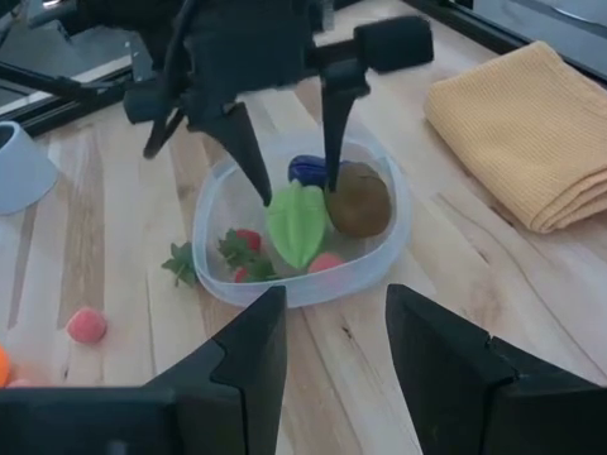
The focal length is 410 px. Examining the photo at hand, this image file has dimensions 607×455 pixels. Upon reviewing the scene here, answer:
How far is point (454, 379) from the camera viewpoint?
2.71 inches

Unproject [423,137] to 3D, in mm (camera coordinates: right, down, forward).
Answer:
(121, -92, 418)

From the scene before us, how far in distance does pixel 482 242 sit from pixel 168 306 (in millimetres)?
264

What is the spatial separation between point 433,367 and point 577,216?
0.278 m

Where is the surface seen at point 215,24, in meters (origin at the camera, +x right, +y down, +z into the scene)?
(-0.045, -0.105, 0.212)

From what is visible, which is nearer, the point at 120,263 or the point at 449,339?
the point at 449,339

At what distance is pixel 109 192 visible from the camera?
48.9 centimetres

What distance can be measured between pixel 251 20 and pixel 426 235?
0.700ft

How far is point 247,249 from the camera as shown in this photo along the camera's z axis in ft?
1.098

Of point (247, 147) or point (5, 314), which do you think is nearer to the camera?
point (247, 147)

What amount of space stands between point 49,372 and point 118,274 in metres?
0.099

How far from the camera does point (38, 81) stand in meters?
0.591

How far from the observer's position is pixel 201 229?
1.128 feet

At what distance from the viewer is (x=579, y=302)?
10.70 inches

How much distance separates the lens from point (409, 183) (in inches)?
14.97

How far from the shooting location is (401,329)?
93mm

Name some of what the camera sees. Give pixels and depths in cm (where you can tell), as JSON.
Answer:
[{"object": "clear tupperware", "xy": [224, 295]}, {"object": "folded orange cloth", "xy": [550, 127], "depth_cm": 34.4}]

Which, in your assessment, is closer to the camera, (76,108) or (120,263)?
(120,263)
